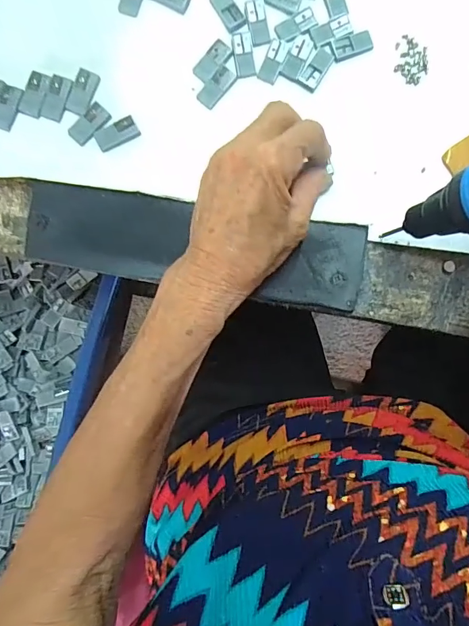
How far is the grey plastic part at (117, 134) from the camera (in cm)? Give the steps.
Edge pixels: (97, 144), (136, 124)
True span ≈ 2.8 cm
Apparent span = sqrt((136 - 97)^2 + (144 - 124)^2) = 44 px
Focal length ≈ 410 px
Depth = focal length * true span / apparent span = 410 * 2.8 / 44 = 26.1 cm
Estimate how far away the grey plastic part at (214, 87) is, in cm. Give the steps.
Edge pixels: (230, 70), (201, 104)
True span ≈ 2.9 cm
Apparent span = sqrt((230 - 201)^2 + (104 - 70)^2) = 45 px
Depth = focal length * true span / apparent span = 410 * 2.9 / 45 = 26.4 cm
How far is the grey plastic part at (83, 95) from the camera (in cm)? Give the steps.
Edge pixels: (91, 71), (74, 114)
True span ≈ 3.0 cm
Apparent span = sqrt((91 - 74)^2 + (114 - 71)^2) = 46 px
Depth = focal length * true span / apparent span = 410 * 3.0 / 46 = 26.7 cm
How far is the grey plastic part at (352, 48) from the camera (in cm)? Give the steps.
Edge pixels: (332, 52), (371, 38)
True span ≈ 2.8 cm
Apparent span = sqrt((371 - 332)^2 + (52 - 38)^2) = 41 px
Depth = focal length * true span / apparent span = 410 * 2.8 / 41 = 28.0 cm
